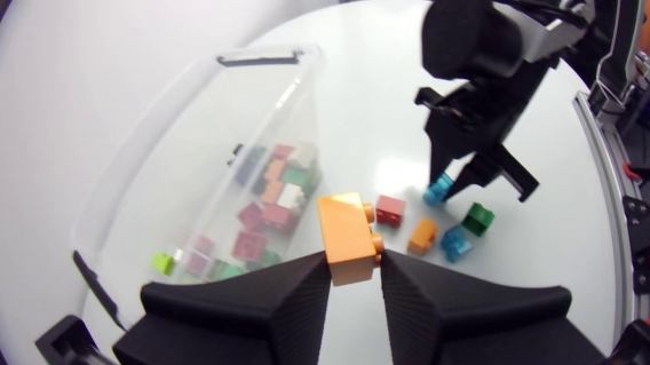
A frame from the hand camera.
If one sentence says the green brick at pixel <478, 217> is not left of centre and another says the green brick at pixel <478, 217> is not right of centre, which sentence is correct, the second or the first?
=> the first
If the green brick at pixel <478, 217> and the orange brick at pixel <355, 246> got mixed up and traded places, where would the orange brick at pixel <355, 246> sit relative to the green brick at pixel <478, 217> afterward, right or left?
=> right
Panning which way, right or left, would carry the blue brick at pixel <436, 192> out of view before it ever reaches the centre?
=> left
